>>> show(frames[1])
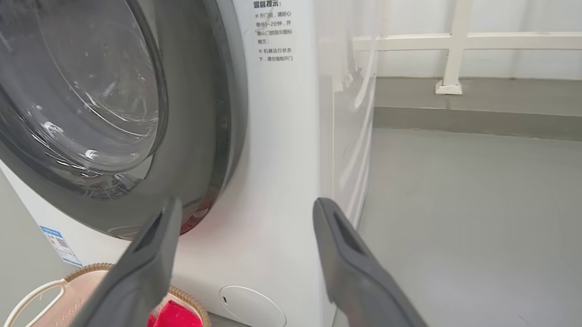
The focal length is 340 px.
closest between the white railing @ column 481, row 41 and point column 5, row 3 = point column 5, row 3
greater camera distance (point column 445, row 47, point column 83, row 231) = point column 445, row 47
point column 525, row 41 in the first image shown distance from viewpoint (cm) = 104.9
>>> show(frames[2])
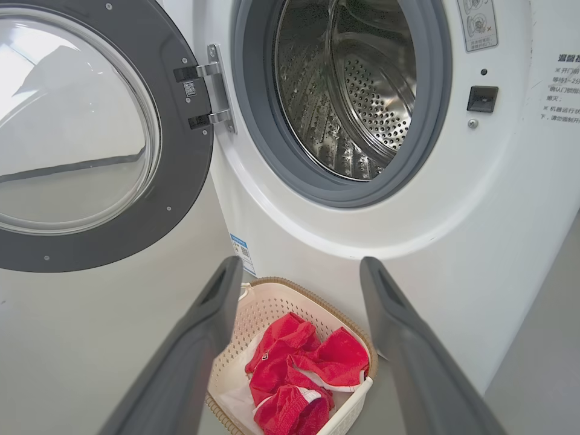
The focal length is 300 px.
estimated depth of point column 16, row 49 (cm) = 36.1
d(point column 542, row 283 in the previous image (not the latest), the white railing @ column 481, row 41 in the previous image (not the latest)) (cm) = 72.7
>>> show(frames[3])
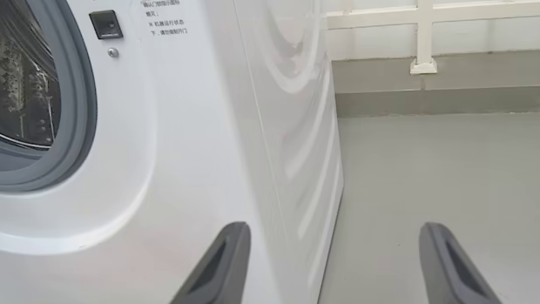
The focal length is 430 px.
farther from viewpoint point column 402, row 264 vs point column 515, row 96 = point column 515, row 96
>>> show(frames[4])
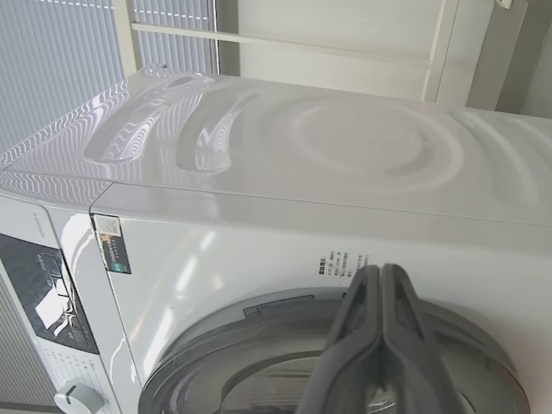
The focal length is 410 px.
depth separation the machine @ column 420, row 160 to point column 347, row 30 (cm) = 66.7
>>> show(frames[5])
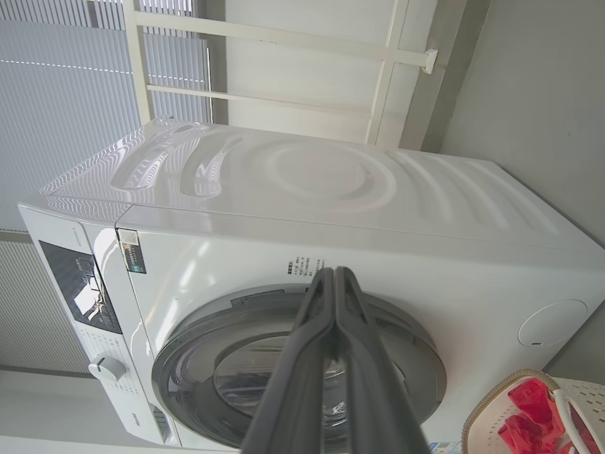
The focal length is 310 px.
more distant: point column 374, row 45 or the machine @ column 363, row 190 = point column 374, row 45
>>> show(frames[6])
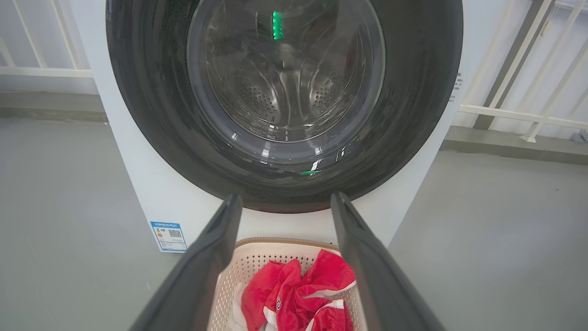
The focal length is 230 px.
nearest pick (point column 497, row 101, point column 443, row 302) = point column 443, row 302
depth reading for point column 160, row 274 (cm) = 53.0
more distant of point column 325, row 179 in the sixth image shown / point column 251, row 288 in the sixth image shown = point column 251, row 288 in the sixth image shown
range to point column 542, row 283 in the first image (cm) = 63.0
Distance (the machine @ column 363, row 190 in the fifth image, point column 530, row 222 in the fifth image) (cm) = 29.5
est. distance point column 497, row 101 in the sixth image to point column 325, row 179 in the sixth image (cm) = 139.6
